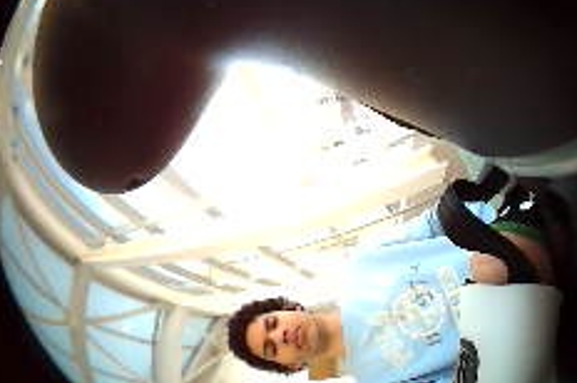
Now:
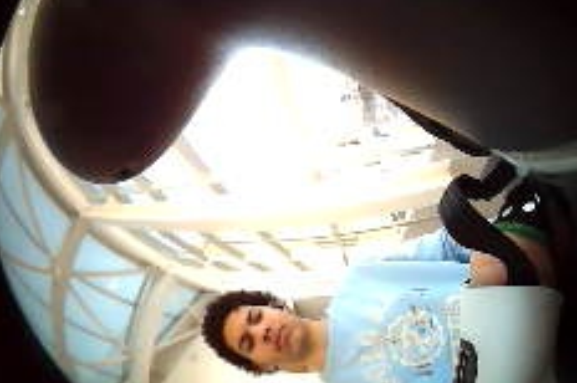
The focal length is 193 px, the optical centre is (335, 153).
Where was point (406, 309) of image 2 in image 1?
[407, 286]
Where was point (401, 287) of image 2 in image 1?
[401, 267]
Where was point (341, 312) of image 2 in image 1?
[351, 301]
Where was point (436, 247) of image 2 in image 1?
[425, 227]
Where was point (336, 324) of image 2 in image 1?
[348, 312]
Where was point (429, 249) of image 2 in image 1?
[419, 231]
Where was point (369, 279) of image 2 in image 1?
[370, 267]
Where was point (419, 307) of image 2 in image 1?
[416, 281]
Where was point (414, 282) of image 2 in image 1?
[411, 261]
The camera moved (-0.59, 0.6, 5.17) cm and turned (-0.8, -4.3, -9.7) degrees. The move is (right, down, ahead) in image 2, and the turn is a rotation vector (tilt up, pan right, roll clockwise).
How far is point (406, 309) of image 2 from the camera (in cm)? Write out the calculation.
Same point in image 1: (407, 286)
Lens distortion: too large to triangulate
Depth by eye ≈ 32.3 cm
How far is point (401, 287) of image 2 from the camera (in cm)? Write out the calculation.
Same point in image 1: (401, 267)
Lens distortion: too large to triangulate
Depth by eye ≈ 37.5 cm
